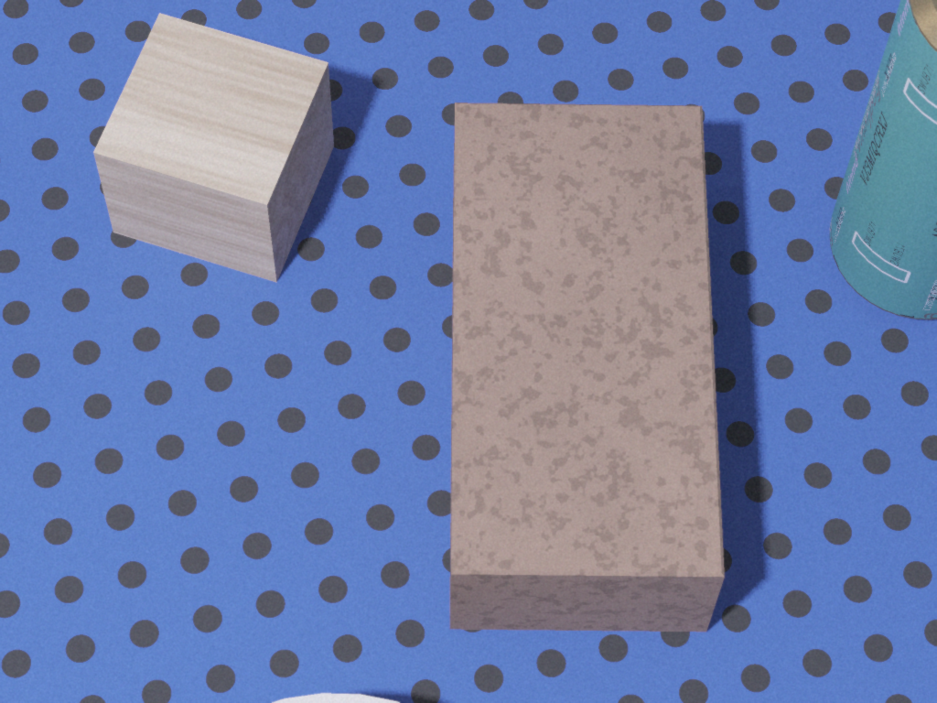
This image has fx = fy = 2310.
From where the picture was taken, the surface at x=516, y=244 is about 25.1 inches away.
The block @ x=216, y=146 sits 25.6 inches from the camera.
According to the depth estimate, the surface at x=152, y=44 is 26.1 inches from the camera.
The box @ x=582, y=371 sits 24.5 inches from the camera.
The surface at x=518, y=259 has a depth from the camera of 25.1 inches.
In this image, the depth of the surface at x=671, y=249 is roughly 25.2 inches.
